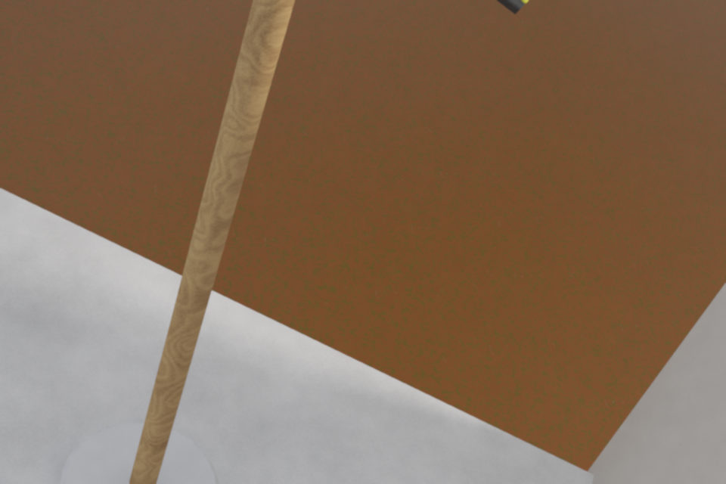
The spot at x=470, y=248 appears at a camera distance of 2.0 m.
The spot at x=198, y=298 appears at a camera distance of 0.3 m.
The spot at x=617, y=73 appears at a camera distance of 2.8 m.
The spot at x=305, y=202 appears at a camera distance of 2.0 m.
The spot at x=413, y=234 appears at a camera distance of 2.0 m.
The spot at x=485, y=127 appears at a camera distance of 2.4 m.
Relative to the camera, the spot at x=383, y=67 sits at a depth of 2.5 m.
